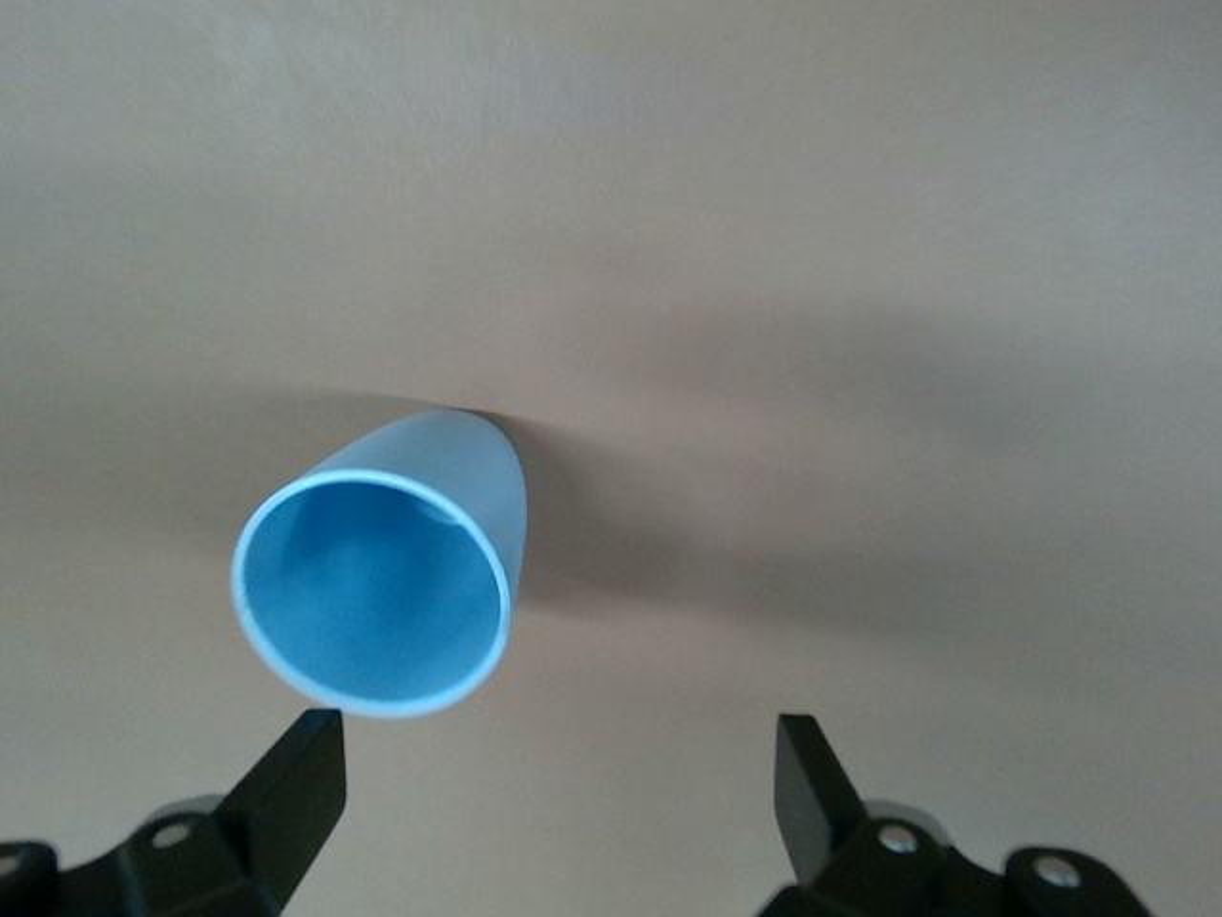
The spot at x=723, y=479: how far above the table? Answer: 0.0 cm
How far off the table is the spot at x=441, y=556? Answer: 2.0 cm
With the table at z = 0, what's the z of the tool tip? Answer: 14.9 cm
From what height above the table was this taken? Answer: 28.4 cm
